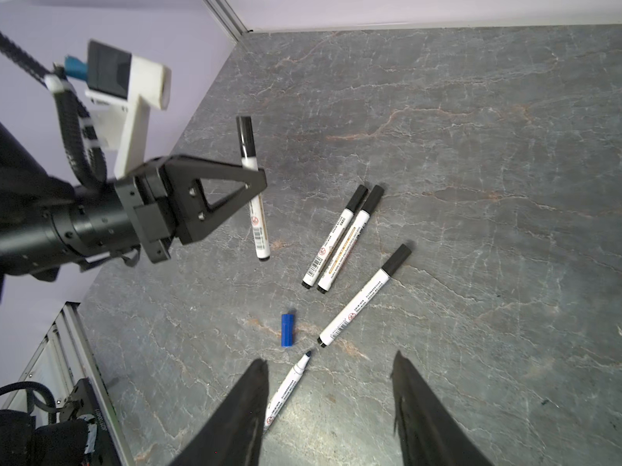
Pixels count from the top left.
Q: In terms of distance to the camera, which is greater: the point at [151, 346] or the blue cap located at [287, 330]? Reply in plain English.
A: Measured from the camera, the farther of the point at [151, 346] and the blue cap located at [287, 330] is the point at [151, 346].
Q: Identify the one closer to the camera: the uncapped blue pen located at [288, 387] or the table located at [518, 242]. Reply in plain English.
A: Comparing how far the uncapped blue pen located at [288, 387] and the table located at [518, 242] are from the camera, the nearer is the table.
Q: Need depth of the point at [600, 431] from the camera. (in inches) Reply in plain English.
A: The estimated depth of the point at [600, 431] from the camera is 6.8 in.
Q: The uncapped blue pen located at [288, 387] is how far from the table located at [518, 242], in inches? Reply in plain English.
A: The vector from the table located at [518, 242] to the uncapped blue pen located at [288, 387] has a length of 10.7 in.
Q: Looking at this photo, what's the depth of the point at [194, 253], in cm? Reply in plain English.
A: The distance between the lens and the point at [194, 253] is 46.5 cm.
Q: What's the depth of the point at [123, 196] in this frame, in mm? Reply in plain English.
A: In camera coordinates, the point at [123, 196] has a depth of 195 mm.
